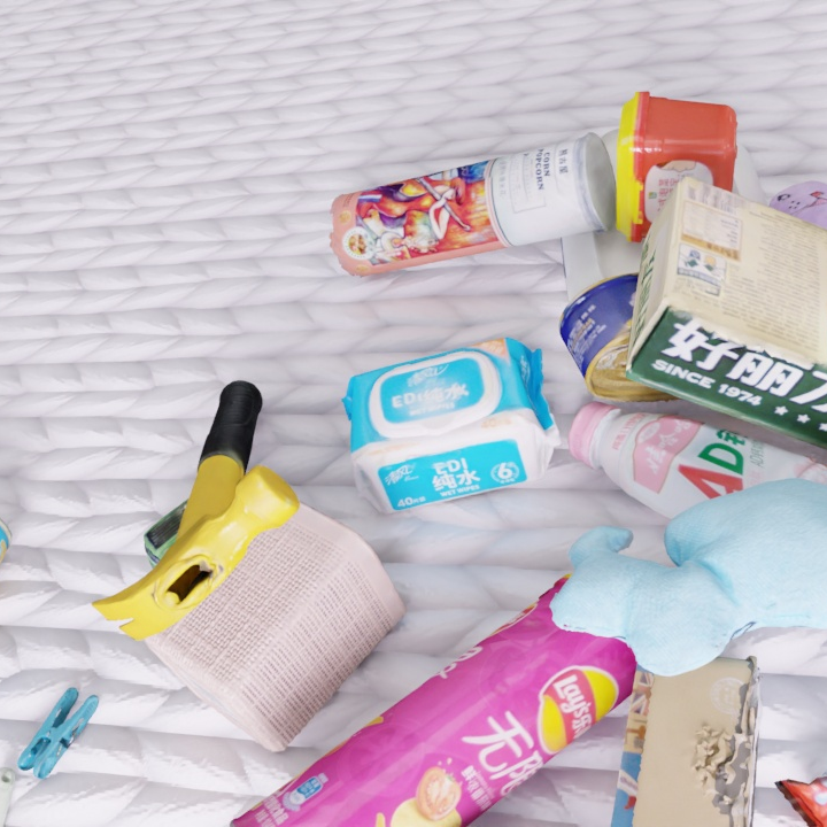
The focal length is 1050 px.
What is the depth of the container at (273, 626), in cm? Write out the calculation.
Edges: (205, 702), (366, 542)
Physical span parallel to the image plane ≈ 12.9 cm
Span in pixels = √((366 - 205)² + (702 - 542)²) = 227 px
Depth = focal length · physical span / span in pixels = 1050 · 12.9 / 227 = 59.7 cm
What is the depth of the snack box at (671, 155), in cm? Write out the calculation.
Edges: (640, 91), (640, 242)
Physical span parallel to the image plane ≈ 10.6 cm
Span in pixels = 242 - 91 = 151 px
Depth = focal length · physical span / span in pixels = 1050 · 10.6 / 151 = 73.7 cm
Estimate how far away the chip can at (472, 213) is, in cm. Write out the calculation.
Edges: (329, 235), (615, 180)
Physical span parallel to the image plane ≈ 22.2 cm
Span in pixels = √((615 - 329)² + (235 - 180)²) = 291 px
Depth = focal length · physical span / span in pixels = 1050 · 22.2 / 291 = 80.1 cm
